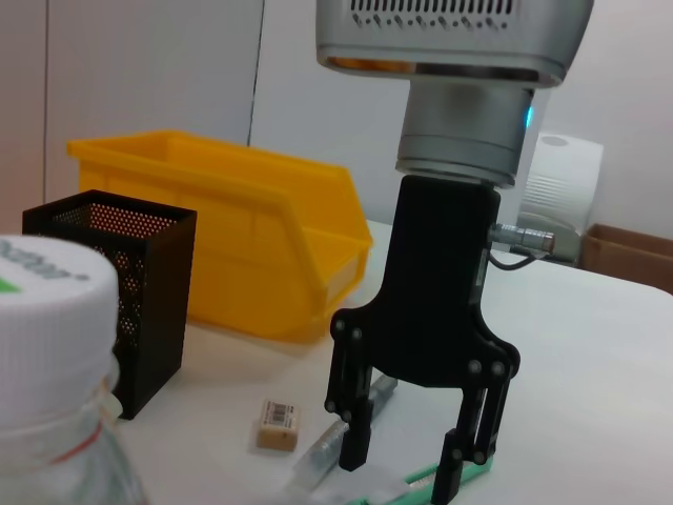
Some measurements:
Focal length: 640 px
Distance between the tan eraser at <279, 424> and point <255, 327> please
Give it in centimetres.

Roughly 13.6 cm in a straight line.

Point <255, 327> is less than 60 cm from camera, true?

Yes

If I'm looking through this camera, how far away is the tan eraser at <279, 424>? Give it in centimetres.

Estimated at 36.5 cm.

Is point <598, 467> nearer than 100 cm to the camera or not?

Yes

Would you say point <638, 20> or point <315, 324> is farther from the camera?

Point <638, 20> is the farther one.

